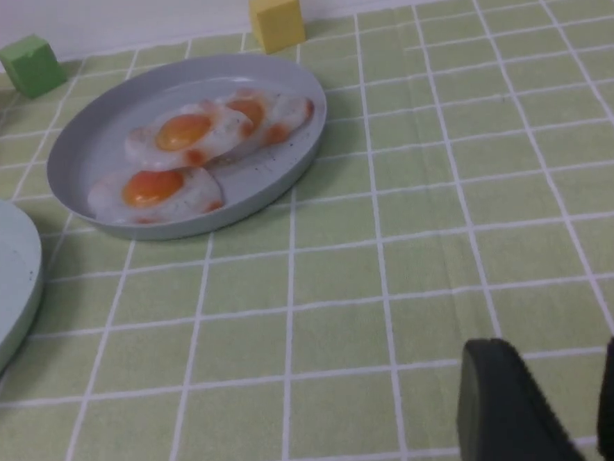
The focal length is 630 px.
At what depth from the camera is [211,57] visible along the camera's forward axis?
0.48m

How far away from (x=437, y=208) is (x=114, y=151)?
229 millimetres

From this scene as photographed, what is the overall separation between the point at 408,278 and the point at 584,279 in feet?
0.26

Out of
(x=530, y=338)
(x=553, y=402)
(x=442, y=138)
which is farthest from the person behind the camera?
(x=442, y=138)

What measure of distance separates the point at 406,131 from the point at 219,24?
0.768 ft

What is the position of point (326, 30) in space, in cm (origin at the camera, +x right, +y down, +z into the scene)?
(1.6, -16.4, 52.0)

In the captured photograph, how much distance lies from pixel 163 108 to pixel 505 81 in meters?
0.24

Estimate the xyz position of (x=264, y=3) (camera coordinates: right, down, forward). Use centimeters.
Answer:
(-3.3, -17.6, 49.1)

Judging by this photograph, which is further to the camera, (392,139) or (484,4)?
(484,4)

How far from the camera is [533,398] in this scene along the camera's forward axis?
8.7 centimetres

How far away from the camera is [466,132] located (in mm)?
389

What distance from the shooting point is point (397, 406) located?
0.863 feet

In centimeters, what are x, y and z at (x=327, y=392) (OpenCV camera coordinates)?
(0.9, 7.0, 27.3)

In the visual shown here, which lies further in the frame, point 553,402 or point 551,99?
point 551,99

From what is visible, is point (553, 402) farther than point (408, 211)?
No

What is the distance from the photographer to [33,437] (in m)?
0.28

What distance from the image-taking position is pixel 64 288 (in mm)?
349

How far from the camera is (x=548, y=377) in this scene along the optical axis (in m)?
0.26

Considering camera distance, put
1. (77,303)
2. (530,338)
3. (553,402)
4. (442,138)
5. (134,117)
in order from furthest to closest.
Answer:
(134,117) > (442,138) > (77,303) > (530,338) > (553,402)

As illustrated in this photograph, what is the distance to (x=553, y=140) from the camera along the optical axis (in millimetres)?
368

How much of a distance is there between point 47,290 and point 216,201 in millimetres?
106

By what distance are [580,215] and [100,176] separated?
0.29 metres

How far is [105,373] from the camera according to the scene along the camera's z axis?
0.30 m
